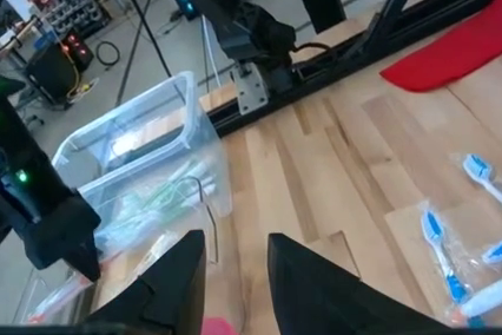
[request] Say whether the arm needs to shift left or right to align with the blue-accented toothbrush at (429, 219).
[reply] Hmm, right.
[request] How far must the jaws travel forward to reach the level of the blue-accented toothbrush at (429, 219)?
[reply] Roughly 23.2 centimeters.
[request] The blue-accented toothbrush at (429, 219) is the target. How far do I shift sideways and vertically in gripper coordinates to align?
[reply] You'd move 20.7 centimeters to the right and 10.4 centimeters down.
